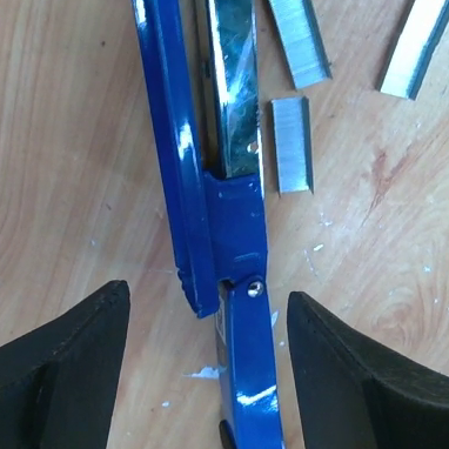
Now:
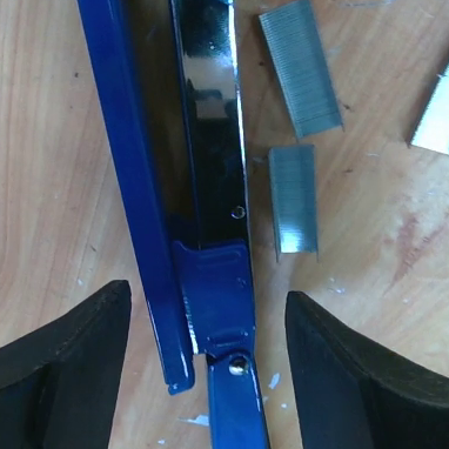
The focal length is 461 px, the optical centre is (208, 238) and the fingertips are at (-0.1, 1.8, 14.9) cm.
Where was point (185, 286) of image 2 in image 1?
[212, 213]
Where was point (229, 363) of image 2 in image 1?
[248, 286]
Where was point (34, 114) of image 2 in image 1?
[60, 81]
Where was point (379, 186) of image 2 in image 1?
[356, 127]
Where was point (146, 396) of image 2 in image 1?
[153, 354]
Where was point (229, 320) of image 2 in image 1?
[247, 245]
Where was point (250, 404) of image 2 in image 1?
[268, 323]
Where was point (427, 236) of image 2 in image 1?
[394, 168]
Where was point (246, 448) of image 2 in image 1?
[263, 369]
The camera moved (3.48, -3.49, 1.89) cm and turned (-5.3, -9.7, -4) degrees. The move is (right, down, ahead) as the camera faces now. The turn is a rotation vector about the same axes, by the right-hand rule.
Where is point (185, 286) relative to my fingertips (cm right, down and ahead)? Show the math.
In image 1: (212, 213)
Lens distortion: small
Without the rotation = (212, 213) rotated by (5.3, 9.7, 4) degrees = (295, 172)
Parallax in y = 172 - 286 = -114 px
Pixels from centre = 172 - 238 = -66 px
Depth = (focal length * move down - pixels from centre * move ahead) / parallax = (461 * (-3.49) - (-66) * 1.89) / (-114) = (-1608.89 - (-124.74)) / (-114) = -1484.15 / (-114) = 13.0 cm
Right of the camera = (x - centre x) * depth / focal length = (185 - 208) * 13.0 / 461 = -0.6 cm
Down from the camera = (y - centre y) * depth / focal length = (286 - 238) * 13.0 / 461 = 1.4 cm
Offset = (right, down, depth) - fingertips = (-0.6, 1.4, 13.0) - (-0.1, 1.8, 14.9) = (-0.5, -0.4, -1.9) cm
Between the fingers? maybe
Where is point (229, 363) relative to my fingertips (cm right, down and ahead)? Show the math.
In image 1: (248, 286)
Lens distortion: small
Without the rotation = (248, 286) rotated by (5.3, 9.7, 4) degrees = (326, 249)
Parallax in y = 249 - 363 = -114 px
Pixels from centre = 249 - 238 = 11 px
Depth = (focal length * move down - pixels from centre * move ahead) / parallax = (461 * (-3.49) - 11 * 1.89) / (-114) = (-1608.89 - 20.79) / (-114) = -1629.68 / (-114) = 14.3 cm
Right of the camera = (x - centre x) * depth / focal length = (229 - 208) * 14.3 / 461 = 0.7 cm
Down from the camera = (y - centre y) * depth / focal length = (363 - 238) * 14.3 / 461 = 3.9 cm
Offset = (right, down, depth) - fingertips = (0.7, 3.9, 14.3) - (-0.1, 1.8, 14.9) = (0.8, 2.1, -0.6) cm
Between the fingers? yes
